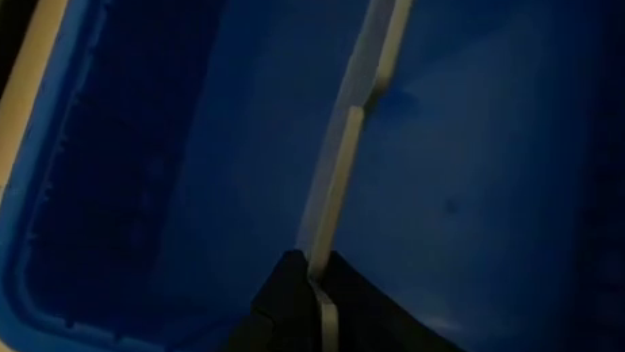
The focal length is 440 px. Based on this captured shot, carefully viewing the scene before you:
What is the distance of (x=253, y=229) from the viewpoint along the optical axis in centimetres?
38.6

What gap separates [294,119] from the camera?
403mm

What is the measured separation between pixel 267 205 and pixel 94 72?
0.177 meters

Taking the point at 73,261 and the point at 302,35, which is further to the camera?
the point at 302,35

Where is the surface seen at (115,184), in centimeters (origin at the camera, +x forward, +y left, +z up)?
(32.8, 15.3, -0.7)

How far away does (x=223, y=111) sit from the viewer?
1.342 ft

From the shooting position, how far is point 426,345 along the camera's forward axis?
6.4 centimetres

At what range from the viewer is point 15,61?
461 millimetres

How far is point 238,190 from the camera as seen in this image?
0.394m

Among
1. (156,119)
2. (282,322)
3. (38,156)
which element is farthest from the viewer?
(156,119)

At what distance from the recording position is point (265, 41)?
41.9cm

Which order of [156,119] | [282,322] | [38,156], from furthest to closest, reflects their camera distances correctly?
[156,119], [38,156], [282,322]

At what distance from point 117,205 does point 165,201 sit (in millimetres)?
61

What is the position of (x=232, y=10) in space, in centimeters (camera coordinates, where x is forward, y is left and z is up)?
(42.8, 7.9, 16.1)

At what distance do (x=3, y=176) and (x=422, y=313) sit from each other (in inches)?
17.26

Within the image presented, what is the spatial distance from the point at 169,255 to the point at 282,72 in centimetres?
19.8

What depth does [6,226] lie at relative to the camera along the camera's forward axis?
0.818ft

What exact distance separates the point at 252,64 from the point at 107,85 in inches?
5.94

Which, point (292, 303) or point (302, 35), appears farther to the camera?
point (302, 35)

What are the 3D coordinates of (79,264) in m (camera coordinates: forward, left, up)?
(0.300, 0.169, -0.064)

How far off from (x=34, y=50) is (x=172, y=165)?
0.230 meters

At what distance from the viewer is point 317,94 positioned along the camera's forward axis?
406 mm
